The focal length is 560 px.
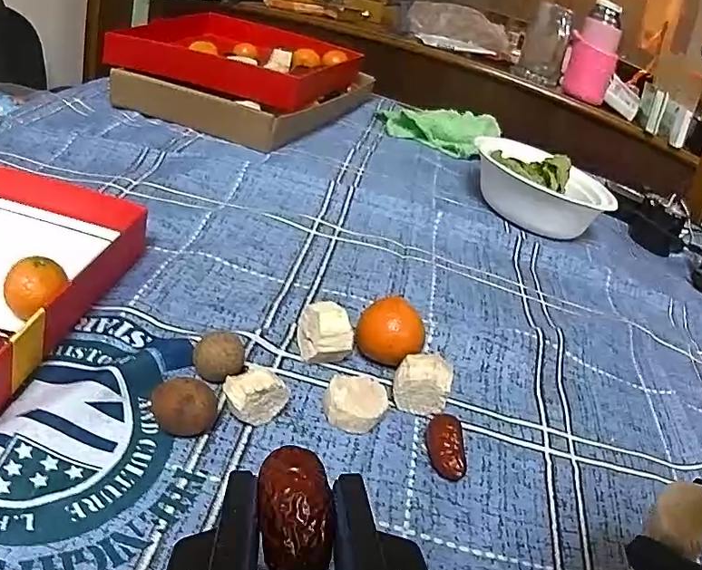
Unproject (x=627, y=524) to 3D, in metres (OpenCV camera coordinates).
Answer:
(0.135, 0.108, 0.225)

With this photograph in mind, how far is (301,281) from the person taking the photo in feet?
1.09

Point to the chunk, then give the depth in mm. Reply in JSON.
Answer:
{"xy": [682, 516], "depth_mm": 153}

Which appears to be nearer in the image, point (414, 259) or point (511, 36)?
point (414, 259)

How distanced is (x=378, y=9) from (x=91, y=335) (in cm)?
101.9

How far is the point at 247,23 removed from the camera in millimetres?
701

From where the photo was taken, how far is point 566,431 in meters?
0.27

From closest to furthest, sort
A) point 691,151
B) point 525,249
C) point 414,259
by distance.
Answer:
point 414,259, point 525,249, point 691,151

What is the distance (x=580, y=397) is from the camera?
0.30 meters

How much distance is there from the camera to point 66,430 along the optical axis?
19.3 centimetres

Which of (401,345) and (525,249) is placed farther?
(525,249)

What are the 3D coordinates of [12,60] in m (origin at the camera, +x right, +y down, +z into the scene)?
(-0.787, -0.573, 1.090)

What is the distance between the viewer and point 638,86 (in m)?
0.93

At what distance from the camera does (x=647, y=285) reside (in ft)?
1.52

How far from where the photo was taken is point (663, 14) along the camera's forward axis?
0.86 meters

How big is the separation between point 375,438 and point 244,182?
0.25 meters

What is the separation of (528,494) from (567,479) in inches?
1.06

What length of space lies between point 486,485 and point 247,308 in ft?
0.50
